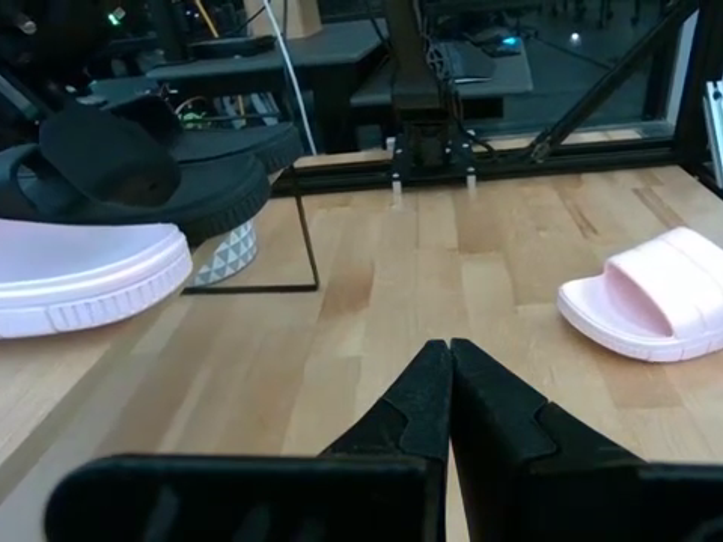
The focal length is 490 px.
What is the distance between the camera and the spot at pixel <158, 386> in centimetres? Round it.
42
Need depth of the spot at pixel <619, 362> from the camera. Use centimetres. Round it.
36
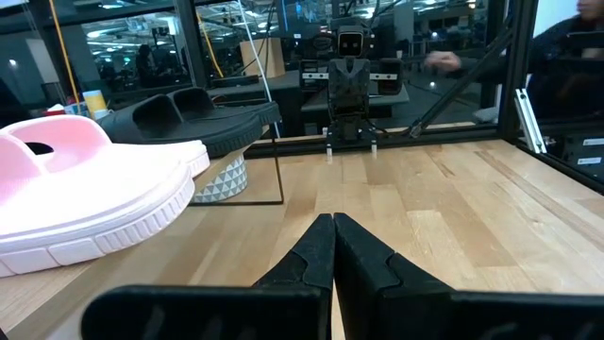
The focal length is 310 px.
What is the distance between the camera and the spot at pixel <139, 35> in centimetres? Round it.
321
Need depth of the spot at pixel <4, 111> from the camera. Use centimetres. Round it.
352
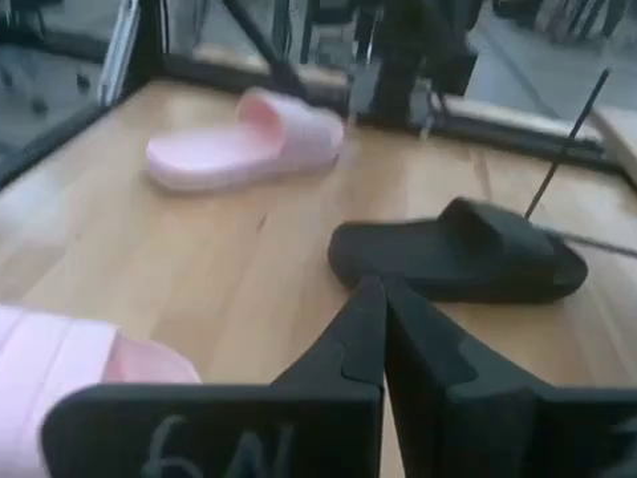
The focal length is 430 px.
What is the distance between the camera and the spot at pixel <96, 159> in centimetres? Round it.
45
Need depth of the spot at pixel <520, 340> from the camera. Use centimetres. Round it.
34
